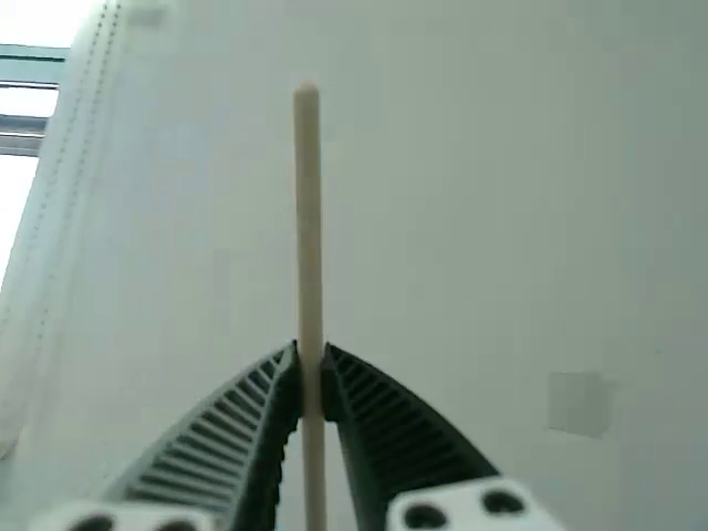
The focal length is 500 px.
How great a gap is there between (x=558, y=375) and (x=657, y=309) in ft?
0.384

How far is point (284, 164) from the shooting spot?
1.558 feet

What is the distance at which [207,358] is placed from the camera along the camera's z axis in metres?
0.441

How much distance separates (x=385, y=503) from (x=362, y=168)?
1.368ft

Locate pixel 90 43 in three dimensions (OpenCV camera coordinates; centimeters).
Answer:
(-24.2, -20.6, 47.6)

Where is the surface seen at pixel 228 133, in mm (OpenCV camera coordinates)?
(-111, -121, 473)

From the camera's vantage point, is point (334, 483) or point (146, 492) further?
point (334, 483)

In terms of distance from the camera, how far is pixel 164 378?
0.437m

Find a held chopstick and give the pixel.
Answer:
[306,221]

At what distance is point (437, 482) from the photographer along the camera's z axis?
3.09 inches

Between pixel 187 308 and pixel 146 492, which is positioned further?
pixel 187 308

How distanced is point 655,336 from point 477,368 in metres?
0.174

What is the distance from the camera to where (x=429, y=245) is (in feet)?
1.533

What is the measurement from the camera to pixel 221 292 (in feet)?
1.471

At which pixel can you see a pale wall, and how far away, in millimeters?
(497, 165), 486 millimeters

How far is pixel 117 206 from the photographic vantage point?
0.456 m

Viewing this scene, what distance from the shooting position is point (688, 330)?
0.476 meters

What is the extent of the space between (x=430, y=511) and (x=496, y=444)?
0.421 meters
